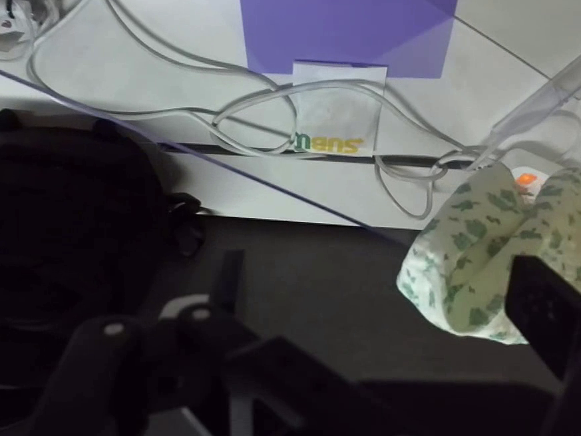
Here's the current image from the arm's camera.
pixel of the towel - (471, 251)
Euclidean the surface at (9, 349)–the surface at (460, 393) - 0.661 meters.
